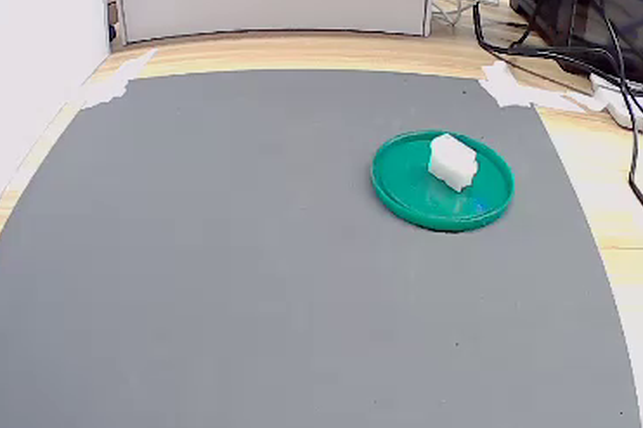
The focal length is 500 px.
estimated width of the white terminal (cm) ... 3.0
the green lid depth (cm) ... 28.0
